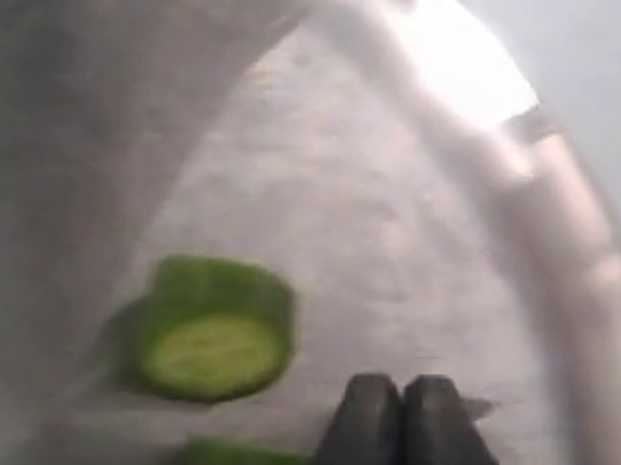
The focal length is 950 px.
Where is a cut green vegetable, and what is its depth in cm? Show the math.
Location: (218, 313)
Opposite edges: (141, 326), (292, 333)
Size in pixels = sqrt((292 - 141)^2 + (333 - 326)^2) = 151 px
Actual size ≈ 2.4 cm
Distance from the camera = focal length * actual size / size in pixels = 950 * 2.4 / 151 = 15.1 cm
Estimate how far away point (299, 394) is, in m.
0.170
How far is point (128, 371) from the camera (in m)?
0.156
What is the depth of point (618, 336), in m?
0.217
